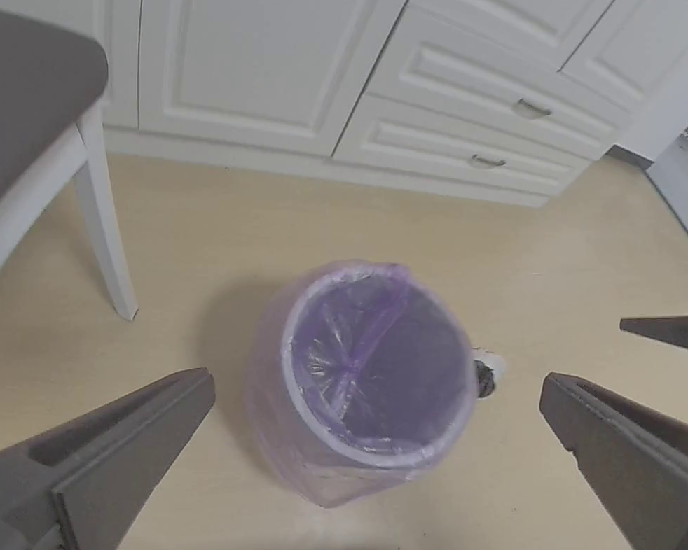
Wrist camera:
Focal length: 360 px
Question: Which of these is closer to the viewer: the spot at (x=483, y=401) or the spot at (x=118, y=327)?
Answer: The spot at (x=118, y=327).

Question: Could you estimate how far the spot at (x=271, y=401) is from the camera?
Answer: ~386 mm.

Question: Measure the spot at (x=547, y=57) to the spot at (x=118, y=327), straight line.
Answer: ~936 mm.

